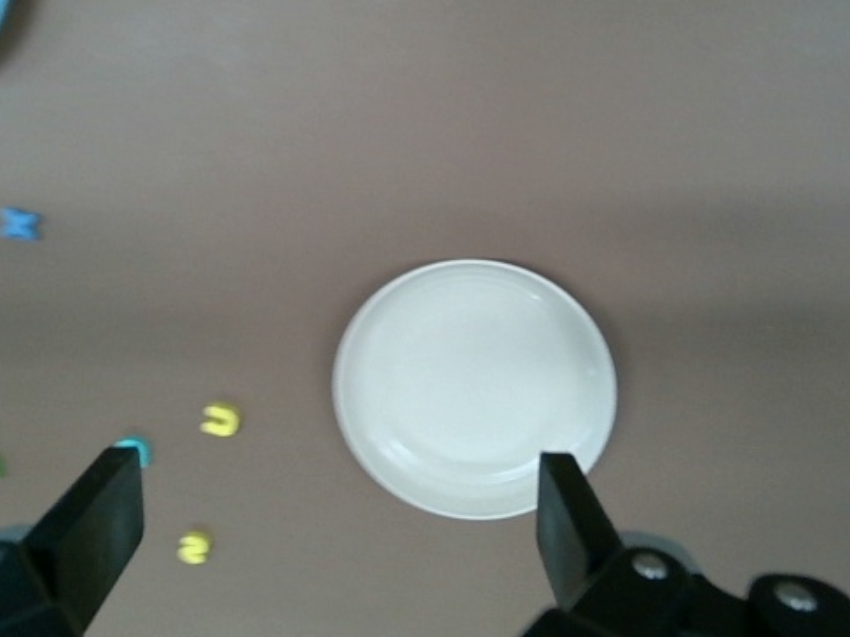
- sideways offset of the plate near column 473, row 367 from fingertips: 3in to the right
- forward TCP travel left to the plate near column 473, row 367: 13in
